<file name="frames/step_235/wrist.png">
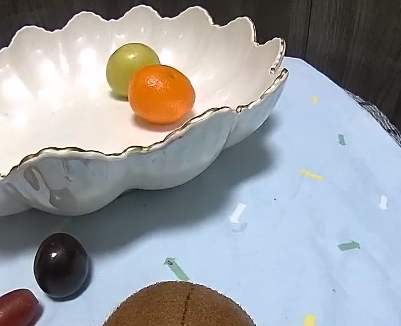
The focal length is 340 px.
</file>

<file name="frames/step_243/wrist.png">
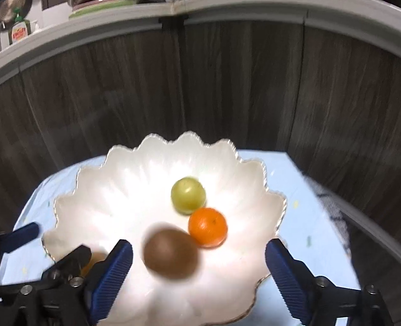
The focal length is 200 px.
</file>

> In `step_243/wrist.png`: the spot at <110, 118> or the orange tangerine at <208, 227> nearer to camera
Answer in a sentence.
The orange tangerine at <208, 227> is closer to the camera.
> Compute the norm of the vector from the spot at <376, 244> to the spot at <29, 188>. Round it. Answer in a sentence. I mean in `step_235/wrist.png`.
I'd say 0.17 m.
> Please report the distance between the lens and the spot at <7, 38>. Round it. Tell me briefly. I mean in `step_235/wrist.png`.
Around 0.50 m.
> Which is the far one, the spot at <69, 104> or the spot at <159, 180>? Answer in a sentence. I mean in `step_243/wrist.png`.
The more distant is the spot at <69, 104>.
